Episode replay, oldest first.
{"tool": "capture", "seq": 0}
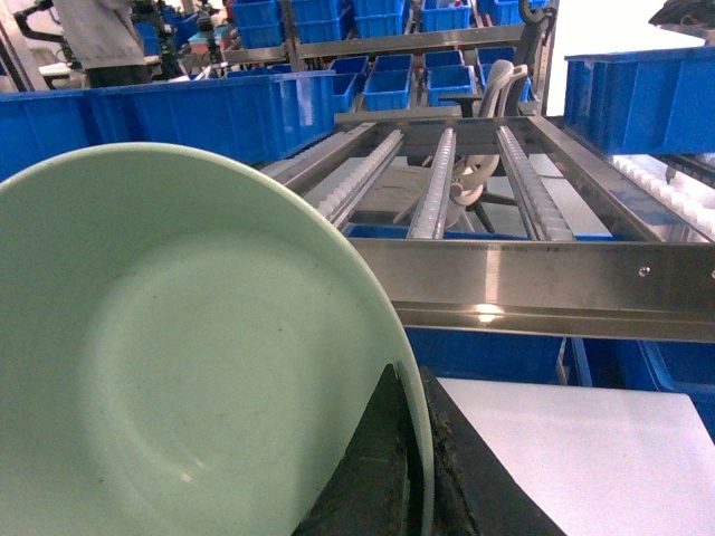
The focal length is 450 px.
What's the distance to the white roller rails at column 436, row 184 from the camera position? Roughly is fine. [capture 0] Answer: 0.74 metres.
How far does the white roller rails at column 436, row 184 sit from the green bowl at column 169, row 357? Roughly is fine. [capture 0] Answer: 0.66 metres.
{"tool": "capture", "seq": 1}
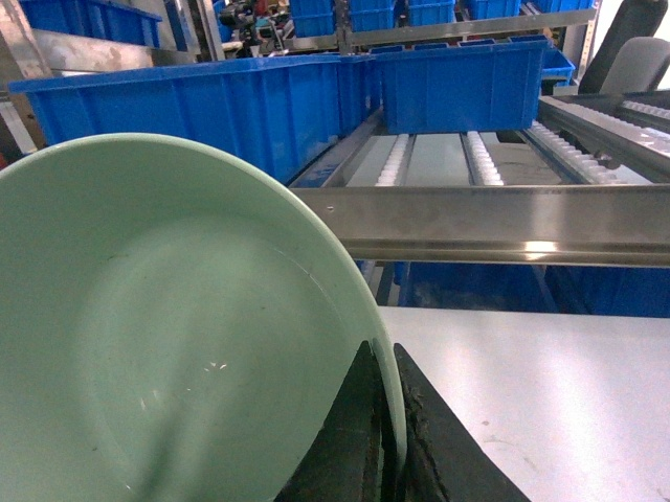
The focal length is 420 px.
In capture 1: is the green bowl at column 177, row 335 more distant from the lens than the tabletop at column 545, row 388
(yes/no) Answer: No.
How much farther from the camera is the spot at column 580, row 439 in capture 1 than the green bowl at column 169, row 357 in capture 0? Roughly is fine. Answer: 0.28 metres.
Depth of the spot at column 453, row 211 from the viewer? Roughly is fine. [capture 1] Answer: 0.50 metres.
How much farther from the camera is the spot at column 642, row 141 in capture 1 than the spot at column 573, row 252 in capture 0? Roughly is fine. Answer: 0.32 metres.
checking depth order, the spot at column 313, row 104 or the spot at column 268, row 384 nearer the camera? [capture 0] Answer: The spot at column 268, row 384.
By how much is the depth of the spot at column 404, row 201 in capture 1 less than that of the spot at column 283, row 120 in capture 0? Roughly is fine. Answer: 0.43 metres.
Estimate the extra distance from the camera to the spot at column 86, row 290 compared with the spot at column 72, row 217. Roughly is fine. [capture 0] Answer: 0.02 metres.
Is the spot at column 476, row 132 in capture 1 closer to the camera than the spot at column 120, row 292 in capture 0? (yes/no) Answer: No.
